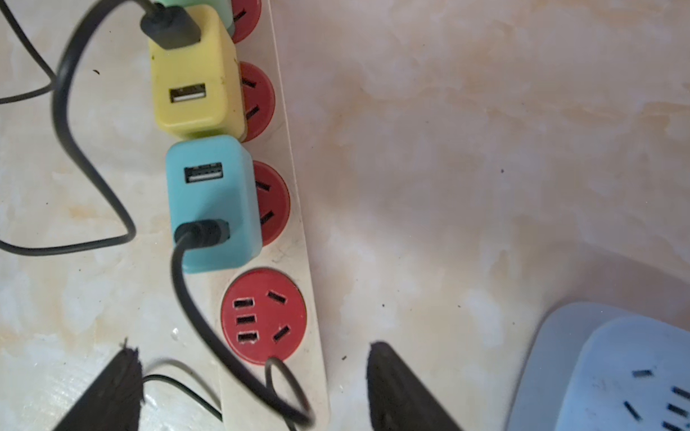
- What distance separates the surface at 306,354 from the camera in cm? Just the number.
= 17.1
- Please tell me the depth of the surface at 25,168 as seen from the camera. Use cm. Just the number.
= 17.6
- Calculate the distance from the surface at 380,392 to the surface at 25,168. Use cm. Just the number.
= 20.8
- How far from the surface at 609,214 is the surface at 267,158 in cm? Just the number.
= 17.1
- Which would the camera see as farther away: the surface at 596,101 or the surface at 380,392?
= surface at 596,101
